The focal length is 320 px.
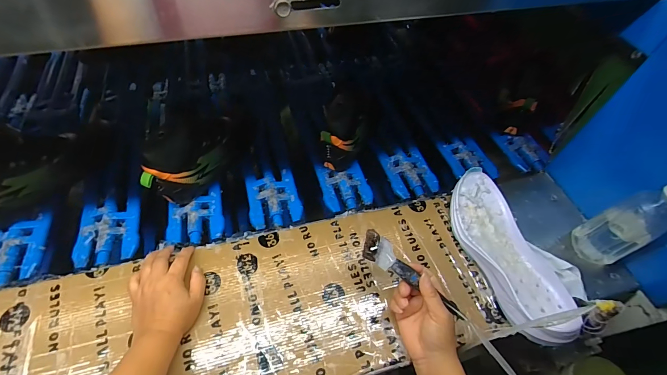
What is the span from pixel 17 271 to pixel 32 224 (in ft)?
0.277

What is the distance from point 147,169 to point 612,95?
2.399ft

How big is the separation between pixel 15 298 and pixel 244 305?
309 millimetres

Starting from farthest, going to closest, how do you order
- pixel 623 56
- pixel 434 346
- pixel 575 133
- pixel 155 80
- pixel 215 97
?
pixel 215 97 > pixel 155 80 > pixel 575 133 > pixel 623 56 > pixel 434 346

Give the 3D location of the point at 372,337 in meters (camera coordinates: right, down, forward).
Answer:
(0.054, 0.207, 0.443)

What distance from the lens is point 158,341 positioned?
0.366 metres

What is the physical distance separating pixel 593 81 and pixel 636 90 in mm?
111

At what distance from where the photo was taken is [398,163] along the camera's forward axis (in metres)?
0.679

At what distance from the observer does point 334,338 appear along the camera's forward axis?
1.434 feet

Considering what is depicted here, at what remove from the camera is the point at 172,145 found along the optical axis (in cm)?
51.9

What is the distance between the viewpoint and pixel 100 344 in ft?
1.366

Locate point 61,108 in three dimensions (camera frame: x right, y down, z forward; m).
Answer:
(-0.596, -0.172, 0.704)

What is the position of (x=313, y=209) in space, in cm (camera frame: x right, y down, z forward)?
(-5.1, 5.5, 81.5)

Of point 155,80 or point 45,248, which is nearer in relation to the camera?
point 45,248

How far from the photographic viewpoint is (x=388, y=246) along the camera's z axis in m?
0.437

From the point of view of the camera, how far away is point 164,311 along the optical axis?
15.88 inches

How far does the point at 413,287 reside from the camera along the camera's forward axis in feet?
1.395

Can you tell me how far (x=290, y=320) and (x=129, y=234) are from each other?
32.3cm

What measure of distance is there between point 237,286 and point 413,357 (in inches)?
10.22

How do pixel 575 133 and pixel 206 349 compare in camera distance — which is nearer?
pixel 206 349

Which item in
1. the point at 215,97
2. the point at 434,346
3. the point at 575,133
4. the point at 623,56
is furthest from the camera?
the point at 215,97

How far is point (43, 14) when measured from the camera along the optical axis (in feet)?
0.821

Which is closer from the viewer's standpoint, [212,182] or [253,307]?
[253,307]
